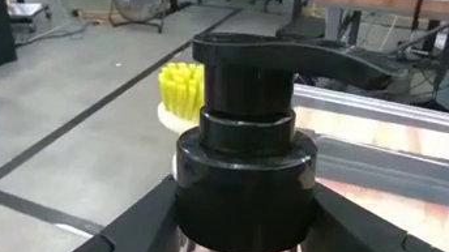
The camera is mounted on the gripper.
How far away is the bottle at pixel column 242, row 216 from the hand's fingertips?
~2.5 cm

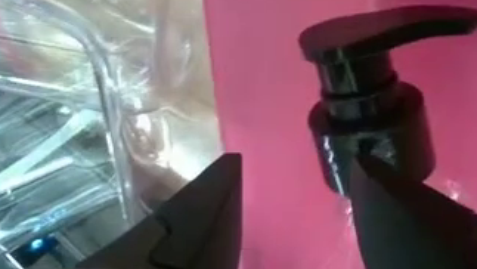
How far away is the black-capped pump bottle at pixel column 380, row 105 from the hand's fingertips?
~2.4 cm

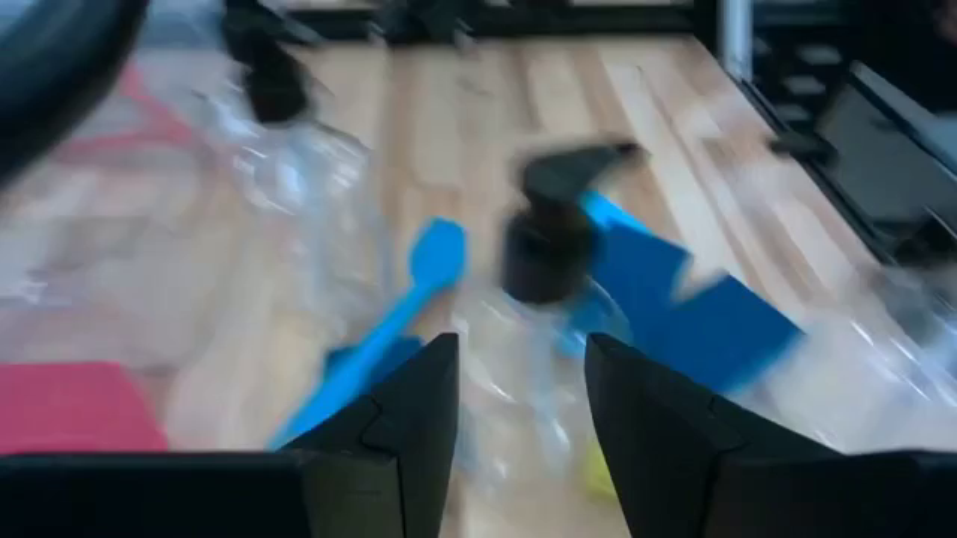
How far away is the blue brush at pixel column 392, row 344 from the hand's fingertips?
~19.4 cm

